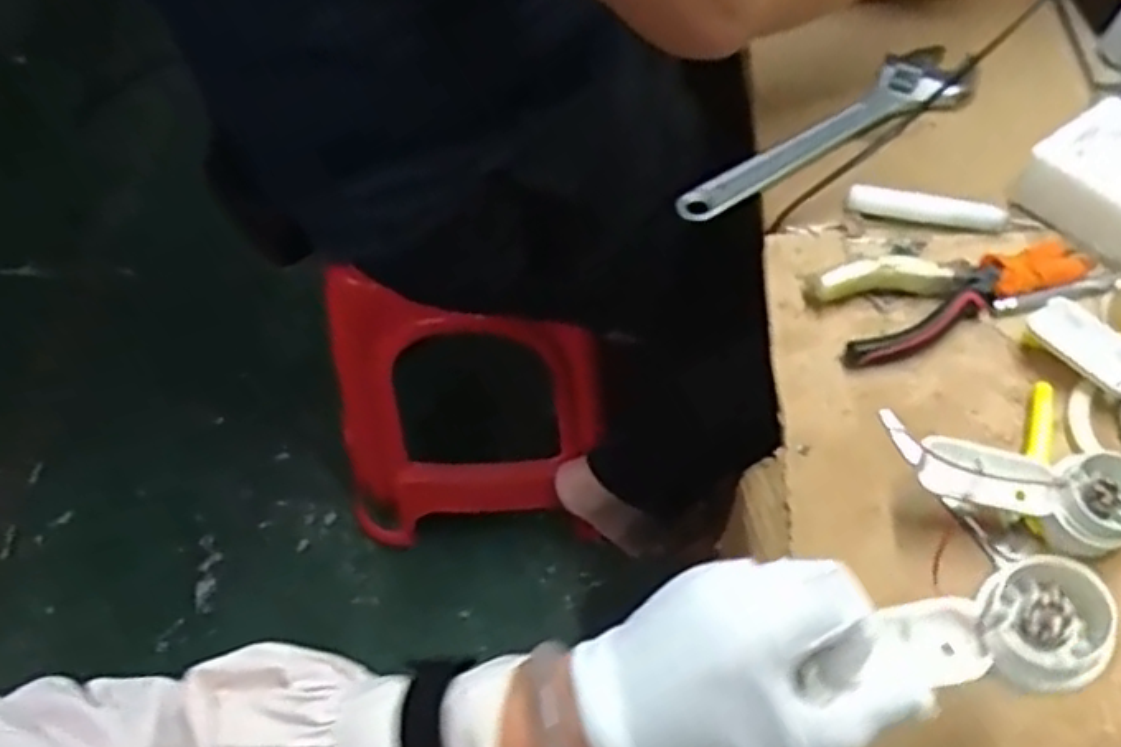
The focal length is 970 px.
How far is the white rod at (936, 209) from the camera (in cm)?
58.6
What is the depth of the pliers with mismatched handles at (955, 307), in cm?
55.4
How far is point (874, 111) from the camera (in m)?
0.62
